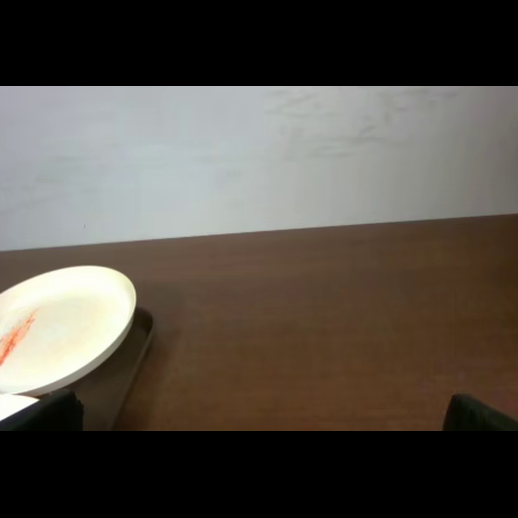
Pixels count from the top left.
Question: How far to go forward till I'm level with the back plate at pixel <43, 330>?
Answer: approximately 10.9 inches

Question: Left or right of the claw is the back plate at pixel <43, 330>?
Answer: left

